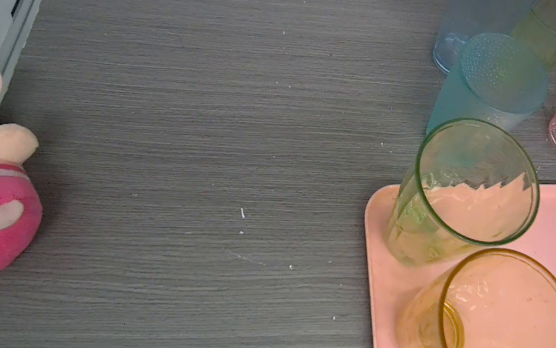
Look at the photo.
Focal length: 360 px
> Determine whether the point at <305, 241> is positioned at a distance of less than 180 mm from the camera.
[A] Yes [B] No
[B] No
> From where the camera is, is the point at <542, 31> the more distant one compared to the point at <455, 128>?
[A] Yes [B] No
[A] Yes
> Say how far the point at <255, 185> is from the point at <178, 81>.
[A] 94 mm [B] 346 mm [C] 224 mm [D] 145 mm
[D] 145 mm
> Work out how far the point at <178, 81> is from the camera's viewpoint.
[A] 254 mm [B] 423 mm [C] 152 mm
[B] 423 mm
